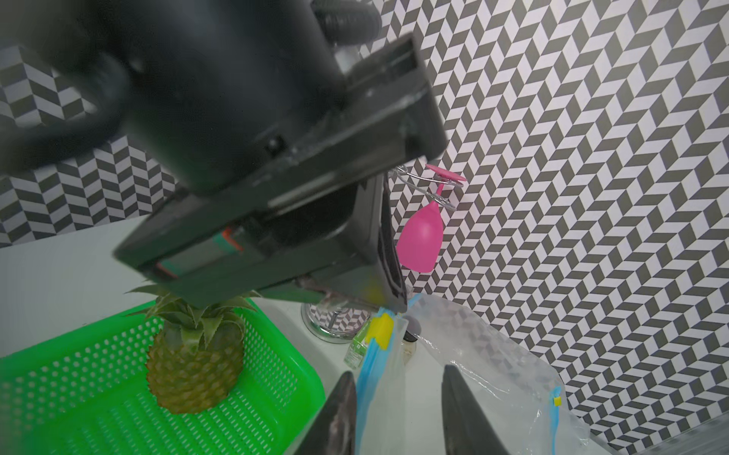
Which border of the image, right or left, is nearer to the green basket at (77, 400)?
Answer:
Left
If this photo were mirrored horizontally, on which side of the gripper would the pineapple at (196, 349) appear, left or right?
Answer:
Right
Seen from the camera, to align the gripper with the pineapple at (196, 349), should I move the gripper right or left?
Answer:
Left
